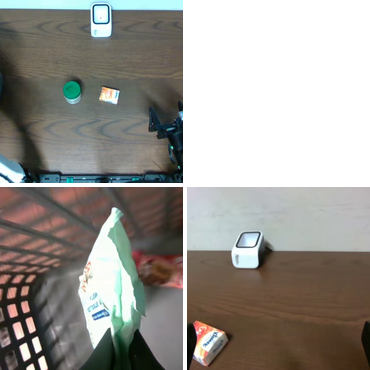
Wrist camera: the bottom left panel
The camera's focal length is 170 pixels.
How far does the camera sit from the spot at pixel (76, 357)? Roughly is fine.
28 centimeters
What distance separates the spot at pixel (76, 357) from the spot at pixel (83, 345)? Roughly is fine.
3 centimeters
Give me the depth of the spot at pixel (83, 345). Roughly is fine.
27 centimeters
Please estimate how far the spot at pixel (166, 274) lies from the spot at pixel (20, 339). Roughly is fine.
23 centimeters
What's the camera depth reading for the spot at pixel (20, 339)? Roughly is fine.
26 centimeters
